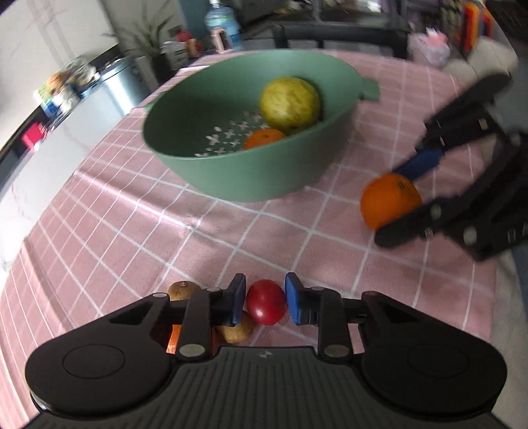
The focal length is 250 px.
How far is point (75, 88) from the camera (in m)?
1.097
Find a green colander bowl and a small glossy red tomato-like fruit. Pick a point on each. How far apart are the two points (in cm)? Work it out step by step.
Green colander bowl: pixel (197, 127), depth: about 26.3 cm
Small glossy red tomato-like fruit: pixel (264, 298), depth: about 13.8 cm
Gap in the image plane: about 17.2 cm
Depth gap = 26.3 - 13.8 = 12.5 cm
Total distance = sqrt(gap in the image plane^2 + depth gap^2) = sqrt(17.2^2 + 12.5^2) = 21.3 cm
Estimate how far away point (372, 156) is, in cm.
22.4
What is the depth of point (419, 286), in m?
0.149
